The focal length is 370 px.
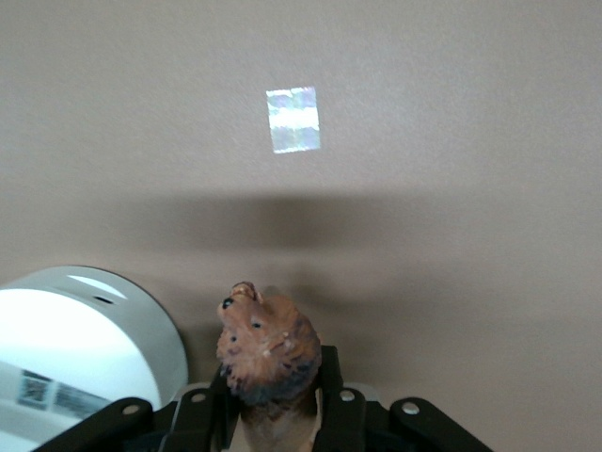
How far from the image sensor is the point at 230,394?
12.8cm

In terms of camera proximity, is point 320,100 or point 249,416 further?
point 320,100

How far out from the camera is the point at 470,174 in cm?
18.2

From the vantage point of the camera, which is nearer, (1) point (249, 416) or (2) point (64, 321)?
(1) point (249, 416)

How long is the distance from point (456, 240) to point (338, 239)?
62mm

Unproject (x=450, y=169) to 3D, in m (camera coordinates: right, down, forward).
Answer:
(0.073, -0.030, 0.182)

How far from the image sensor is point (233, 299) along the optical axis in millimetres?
118

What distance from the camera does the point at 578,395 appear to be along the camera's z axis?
0.205 metres

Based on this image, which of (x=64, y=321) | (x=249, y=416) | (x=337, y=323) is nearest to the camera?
(x=249, y=416)

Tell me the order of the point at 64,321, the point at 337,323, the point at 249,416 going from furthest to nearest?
1. the point at 337,323
2. the point at 64,321
3. the point at 249,416

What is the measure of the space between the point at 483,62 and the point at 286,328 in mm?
154

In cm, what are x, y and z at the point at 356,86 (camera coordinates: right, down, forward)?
(2.6, -6.9, 17.5)

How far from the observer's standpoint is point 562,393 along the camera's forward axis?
0.205m

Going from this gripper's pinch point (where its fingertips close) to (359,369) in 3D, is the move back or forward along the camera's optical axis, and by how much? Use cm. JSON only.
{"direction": "forward", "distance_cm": 3.9}

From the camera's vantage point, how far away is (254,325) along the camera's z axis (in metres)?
0.113

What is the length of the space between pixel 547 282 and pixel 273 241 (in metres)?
0.148

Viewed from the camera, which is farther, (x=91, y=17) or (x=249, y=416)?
(x=91, y=17)

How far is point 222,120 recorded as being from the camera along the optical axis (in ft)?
0.585

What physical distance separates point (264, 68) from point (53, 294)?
14.2 centimetres

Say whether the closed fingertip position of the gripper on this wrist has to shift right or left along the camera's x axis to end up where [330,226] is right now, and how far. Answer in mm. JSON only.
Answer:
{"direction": "right", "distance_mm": 24}

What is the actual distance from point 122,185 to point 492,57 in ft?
0.630

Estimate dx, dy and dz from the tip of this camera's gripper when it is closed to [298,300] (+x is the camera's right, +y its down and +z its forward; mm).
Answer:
(7, -24, 32)

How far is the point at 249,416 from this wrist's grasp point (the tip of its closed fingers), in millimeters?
44

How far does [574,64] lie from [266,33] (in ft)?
0.482

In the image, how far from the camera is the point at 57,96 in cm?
17.7

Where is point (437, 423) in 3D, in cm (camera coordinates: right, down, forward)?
(3.8, 5.4, 10.1)

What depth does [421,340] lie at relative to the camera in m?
0.200
